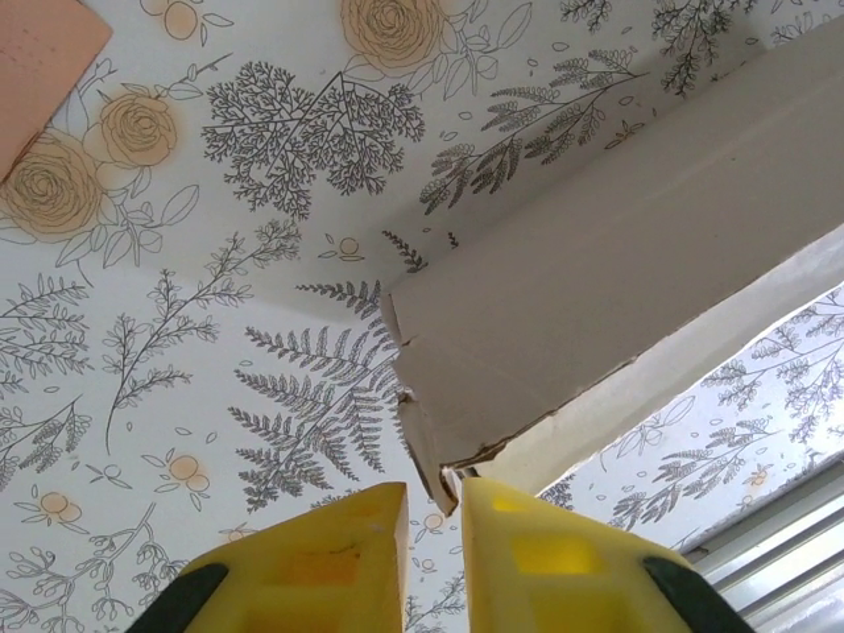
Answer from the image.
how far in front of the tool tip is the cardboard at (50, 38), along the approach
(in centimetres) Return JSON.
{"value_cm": 13.2}
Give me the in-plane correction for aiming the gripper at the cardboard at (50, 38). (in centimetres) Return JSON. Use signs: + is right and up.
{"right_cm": -13.3, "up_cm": 8.2}
